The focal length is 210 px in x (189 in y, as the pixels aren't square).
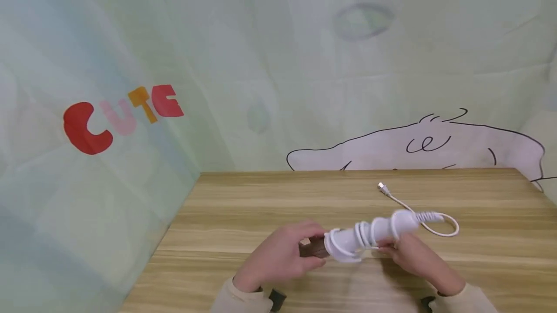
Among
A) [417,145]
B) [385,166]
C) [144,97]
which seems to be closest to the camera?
[144,97]

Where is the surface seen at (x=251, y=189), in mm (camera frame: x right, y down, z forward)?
(-110, 113, 655)

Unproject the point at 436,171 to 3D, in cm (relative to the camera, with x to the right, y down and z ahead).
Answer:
(45.8, 5.1, 65.4)

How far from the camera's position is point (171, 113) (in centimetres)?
58.9

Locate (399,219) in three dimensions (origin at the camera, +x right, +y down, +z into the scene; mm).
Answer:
(137, 86, 259)

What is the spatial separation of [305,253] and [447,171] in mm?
565

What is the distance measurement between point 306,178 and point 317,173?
1.73 inches

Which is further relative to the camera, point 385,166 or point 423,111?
point 385,166

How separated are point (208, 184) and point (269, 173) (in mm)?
200

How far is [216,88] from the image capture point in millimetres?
536

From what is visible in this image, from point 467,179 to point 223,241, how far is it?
709mm

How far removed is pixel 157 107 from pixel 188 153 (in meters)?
0.16

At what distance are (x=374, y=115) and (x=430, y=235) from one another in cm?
34.8

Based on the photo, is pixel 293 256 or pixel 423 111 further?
pixel 423 111

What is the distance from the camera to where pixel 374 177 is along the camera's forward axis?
2.136ft

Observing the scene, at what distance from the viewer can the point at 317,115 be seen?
56.3 cm

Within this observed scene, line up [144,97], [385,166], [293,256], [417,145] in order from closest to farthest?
[293,256] → [144,97] → [417,145] → [385,166]

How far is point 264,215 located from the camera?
0.58 m

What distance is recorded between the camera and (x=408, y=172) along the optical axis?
65.9 cm

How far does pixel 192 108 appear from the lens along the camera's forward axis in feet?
1.90

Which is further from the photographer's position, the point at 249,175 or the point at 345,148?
the point at 249,175

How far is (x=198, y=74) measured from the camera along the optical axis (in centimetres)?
51.4

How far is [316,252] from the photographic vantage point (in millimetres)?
344
